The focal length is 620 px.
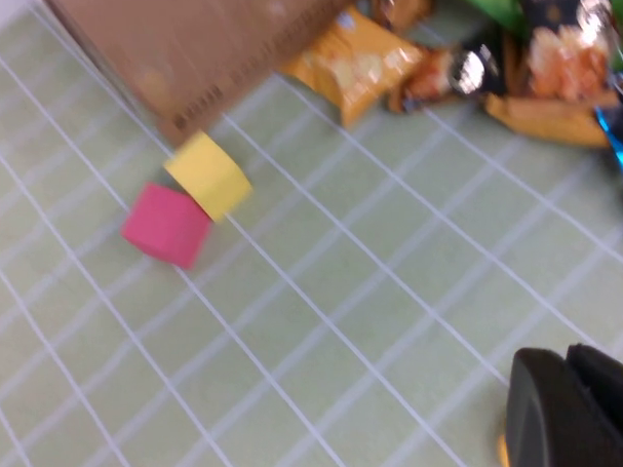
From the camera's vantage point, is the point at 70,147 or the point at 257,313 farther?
the point at 70,147

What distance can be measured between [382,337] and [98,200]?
23.7 cm

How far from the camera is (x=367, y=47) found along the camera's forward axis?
1.394 feet

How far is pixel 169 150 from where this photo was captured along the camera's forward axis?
0.47 m

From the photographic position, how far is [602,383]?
9.6 centimetres

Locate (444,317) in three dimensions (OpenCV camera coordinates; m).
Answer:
(0.079, 0.050, 0.367)

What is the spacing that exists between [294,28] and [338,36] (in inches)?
1.24

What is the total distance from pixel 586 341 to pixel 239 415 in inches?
7.98

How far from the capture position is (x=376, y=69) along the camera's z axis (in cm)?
42.0

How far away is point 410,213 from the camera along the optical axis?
0.40m

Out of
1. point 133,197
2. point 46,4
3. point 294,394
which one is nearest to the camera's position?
point 46,4

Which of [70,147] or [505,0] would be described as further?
[70,147]

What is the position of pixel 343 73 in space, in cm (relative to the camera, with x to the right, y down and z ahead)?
(2.2, -10.9, 42.3)

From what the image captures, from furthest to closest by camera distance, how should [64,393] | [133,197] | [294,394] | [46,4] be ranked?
[133,197] > [64,393] > [294,394] > [46,4]

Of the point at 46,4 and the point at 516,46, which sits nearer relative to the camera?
the point at 46,4

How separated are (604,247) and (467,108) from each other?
5.03 inches

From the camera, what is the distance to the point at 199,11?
0.37m

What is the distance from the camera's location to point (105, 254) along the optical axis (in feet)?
1.45

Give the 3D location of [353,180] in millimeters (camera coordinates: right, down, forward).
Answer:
(29, -36, 420)

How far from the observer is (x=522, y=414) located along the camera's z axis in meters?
0.10

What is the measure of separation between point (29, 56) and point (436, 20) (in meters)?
0.35

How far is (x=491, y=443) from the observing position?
13.17 inches

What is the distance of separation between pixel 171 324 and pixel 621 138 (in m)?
0.30
